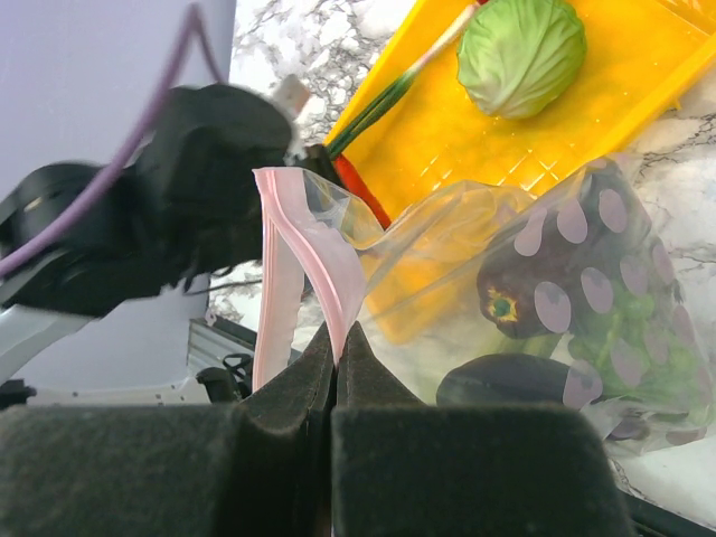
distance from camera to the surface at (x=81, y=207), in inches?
9.3 inches.

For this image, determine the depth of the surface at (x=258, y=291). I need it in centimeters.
71.2 centimeters.

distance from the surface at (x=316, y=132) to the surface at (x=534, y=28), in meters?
0.351 meters.

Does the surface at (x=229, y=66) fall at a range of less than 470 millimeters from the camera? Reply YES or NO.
NO.

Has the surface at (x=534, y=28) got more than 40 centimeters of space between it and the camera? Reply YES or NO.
NO.

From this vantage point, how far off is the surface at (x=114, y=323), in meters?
0.754 meters.

